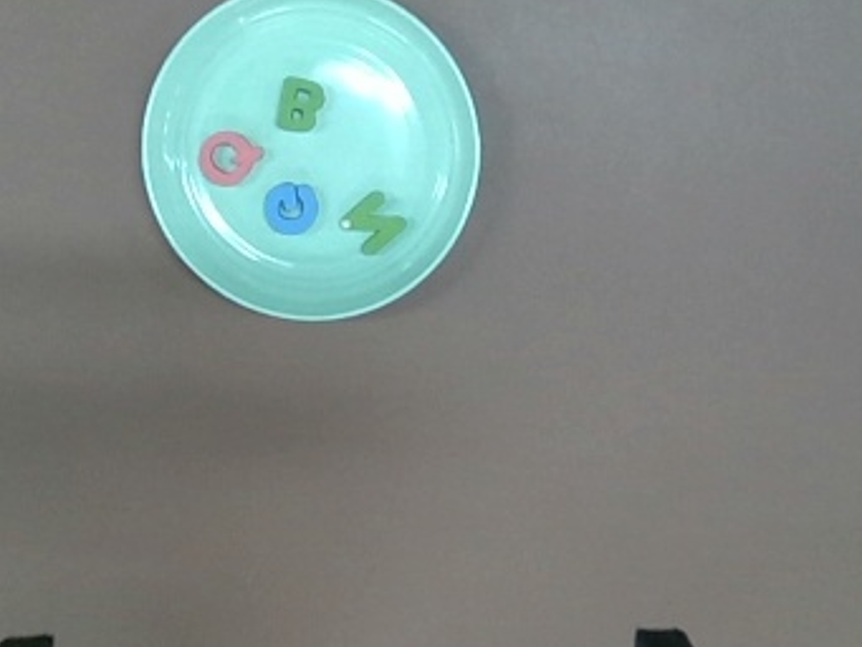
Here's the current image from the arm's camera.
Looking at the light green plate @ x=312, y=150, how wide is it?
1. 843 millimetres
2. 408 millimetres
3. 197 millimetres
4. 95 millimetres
3
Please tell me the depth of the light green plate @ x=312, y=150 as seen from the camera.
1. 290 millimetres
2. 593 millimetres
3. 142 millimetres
2
